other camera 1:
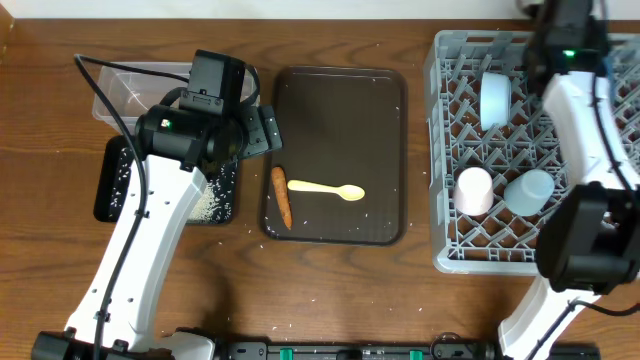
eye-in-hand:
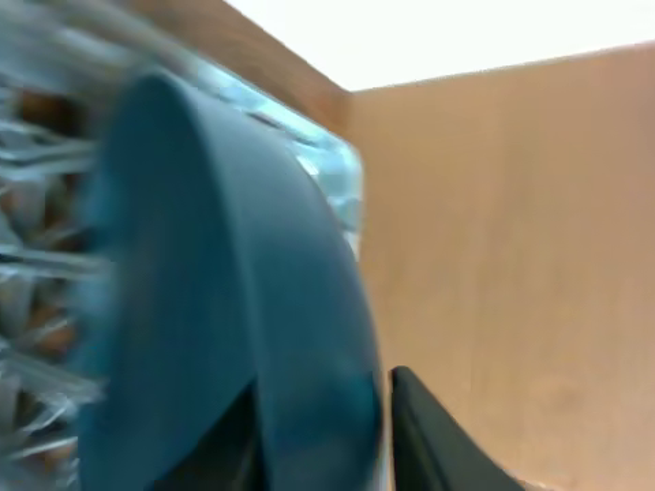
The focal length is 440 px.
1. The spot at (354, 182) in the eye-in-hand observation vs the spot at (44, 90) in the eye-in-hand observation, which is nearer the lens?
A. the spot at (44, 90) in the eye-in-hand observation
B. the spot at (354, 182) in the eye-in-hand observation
A
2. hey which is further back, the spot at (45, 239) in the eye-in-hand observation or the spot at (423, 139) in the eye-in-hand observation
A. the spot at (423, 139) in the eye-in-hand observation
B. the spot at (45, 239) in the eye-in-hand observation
A
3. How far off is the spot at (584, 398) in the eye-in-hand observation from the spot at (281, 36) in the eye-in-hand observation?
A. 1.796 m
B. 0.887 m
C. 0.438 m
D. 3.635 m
C
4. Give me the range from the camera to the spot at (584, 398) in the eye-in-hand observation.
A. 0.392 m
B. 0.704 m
A
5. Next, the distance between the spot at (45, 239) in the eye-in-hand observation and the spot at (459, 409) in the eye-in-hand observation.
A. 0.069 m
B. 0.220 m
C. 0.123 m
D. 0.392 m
D
